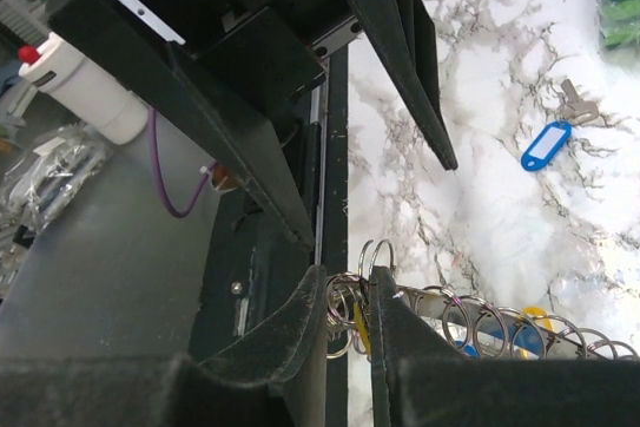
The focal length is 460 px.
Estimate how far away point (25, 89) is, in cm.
209.3
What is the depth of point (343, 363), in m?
0.34
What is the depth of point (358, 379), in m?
0.32
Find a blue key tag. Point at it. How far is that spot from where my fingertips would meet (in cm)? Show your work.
Where the fingertips would meet: pixel (351, 277), depth ≈ 14.9 cm
Blue key tag: pixel (558, 131), depth ≈ 35.5 cm
Forward = object depth − fingertip depth = 35.5 − 14.9 = 20.6 cm
Right of the fingertips ≈ 15.0 cm
Down from the fingertips ≈ -8.5 cm
Distance = √(forward² + right² + down²) = √(20.6² + 15.0² + (-8.5)²) = 26.9 cm
